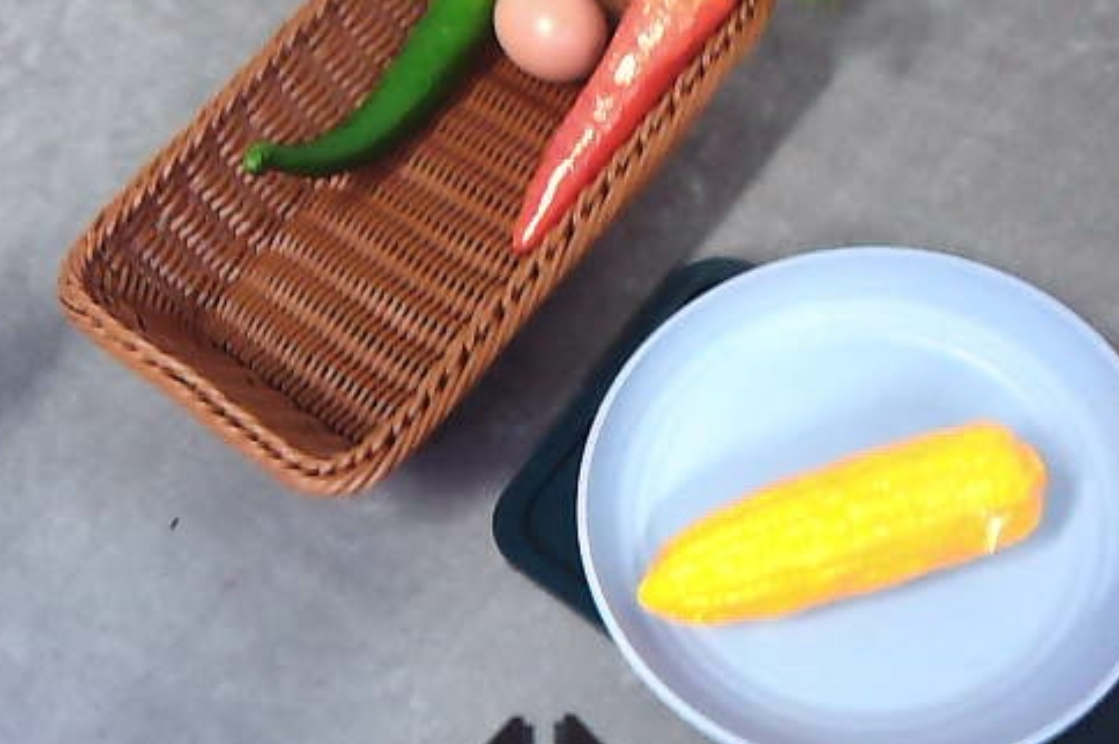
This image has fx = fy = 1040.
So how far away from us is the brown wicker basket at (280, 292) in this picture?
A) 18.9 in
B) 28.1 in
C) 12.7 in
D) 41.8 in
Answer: A) 18.9 in
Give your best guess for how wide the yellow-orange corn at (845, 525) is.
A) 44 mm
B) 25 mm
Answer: A) 44 mm
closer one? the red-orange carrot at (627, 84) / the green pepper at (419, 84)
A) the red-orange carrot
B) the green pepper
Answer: A) the red-orange carrot
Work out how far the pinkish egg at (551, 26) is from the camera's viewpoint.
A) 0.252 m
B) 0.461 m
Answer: B) 0.461 m
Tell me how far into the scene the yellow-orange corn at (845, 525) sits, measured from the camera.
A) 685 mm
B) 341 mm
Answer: B) 341 mm
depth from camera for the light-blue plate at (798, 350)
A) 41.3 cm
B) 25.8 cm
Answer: A) 41.3 cm
